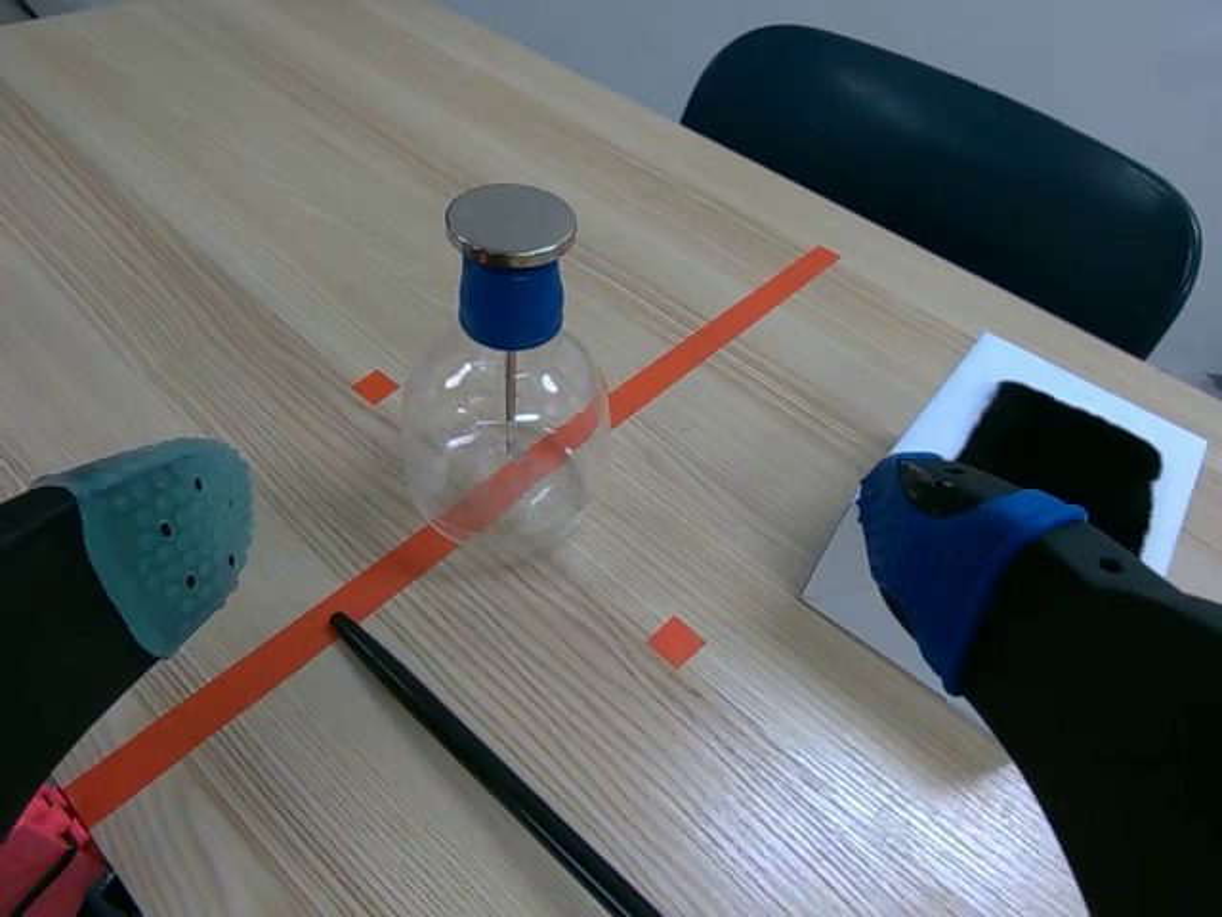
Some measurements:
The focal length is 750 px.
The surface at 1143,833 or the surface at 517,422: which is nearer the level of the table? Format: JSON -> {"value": "surface at 517,422"}
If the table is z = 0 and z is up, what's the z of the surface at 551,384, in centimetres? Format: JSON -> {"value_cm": 9.3}
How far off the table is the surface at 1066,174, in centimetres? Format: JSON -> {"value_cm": 5.5}
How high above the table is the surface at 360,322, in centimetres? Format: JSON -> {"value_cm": 0.0}
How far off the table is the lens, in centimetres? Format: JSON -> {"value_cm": 30.9}
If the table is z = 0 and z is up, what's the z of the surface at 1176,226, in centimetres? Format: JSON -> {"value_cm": 5.6}
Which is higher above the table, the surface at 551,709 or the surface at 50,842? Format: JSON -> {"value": "surface at 50,842"}
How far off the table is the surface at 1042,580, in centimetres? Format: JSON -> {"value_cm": 24.4}
